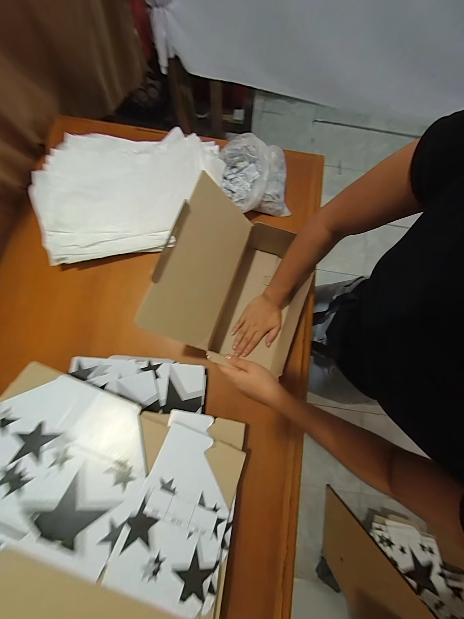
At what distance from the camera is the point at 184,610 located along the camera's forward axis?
28.0cm

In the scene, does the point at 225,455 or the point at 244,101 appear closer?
the point at 225,455

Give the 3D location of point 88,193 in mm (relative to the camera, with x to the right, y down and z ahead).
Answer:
(-346, -281, 516)

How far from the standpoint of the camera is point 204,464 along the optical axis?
36.1 cm

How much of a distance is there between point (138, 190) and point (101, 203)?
94mm

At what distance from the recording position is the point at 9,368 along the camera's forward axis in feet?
1.552

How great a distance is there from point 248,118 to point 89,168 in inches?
42.33

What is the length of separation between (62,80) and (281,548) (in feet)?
4.027

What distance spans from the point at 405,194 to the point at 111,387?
1.839 ft

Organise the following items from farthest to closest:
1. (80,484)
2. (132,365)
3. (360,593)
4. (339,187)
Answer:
1. (339,187)
2. (360,593)
3. (132,365)
4. (80,484)

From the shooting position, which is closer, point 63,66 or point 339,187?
point 63,66

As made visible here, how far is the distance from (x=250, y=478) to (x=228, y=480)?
100 mm

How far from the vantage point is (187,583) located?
0.294m

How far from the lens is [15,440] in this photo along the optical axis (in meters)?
0.324

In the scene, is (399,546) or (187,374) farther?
(399,546)

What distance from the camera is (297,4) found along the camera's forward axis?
462 millimetres

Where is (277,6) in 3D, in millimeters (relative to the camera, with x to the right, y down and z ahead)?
(98, -655, 463)

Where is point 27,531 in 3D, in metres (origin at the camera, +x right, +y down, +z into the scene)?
(-0.271, 0.294, 0.283)

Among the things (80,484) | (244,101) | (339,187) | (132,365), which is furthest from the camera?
(339,187)

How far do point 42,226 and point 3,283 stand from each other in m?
0.165

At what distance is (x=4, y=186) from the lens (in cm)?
48.4

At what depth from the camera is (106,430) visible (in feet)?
1.170

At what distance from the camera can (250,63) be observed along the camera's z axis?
2.084 ft
